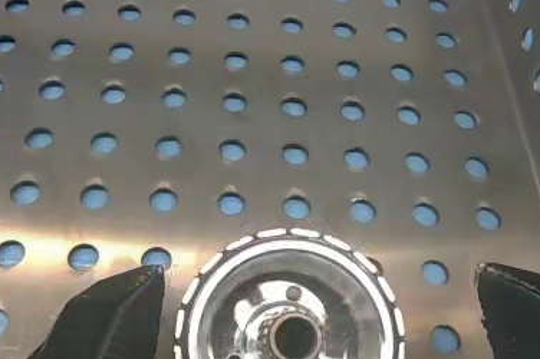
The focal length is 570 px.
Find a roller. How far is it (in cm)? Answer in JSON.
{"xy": [289, 345], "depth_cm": 10.6}
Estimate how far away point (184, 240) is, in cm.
13.2
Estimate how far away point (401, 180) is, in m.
0.147
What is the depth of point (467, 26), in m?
0.176
